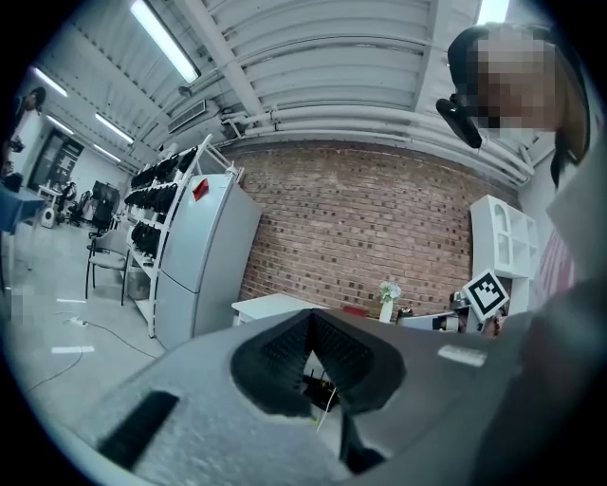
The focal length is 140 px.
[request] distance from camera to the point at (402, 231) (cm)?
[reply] 113.4 centimeters
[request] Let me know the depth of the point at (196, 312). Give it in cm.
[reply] 77.3 centimeters
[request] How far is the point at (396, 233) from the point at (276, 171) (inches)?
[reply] 56.9 inches
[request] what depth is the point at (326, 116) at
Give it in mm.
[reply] 1254 millimeters
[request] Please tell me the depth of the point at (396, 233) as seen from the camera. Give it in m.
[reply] 1.143 meters
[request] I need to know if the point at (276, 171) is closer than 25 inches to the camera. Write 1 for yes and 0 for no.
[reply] 0
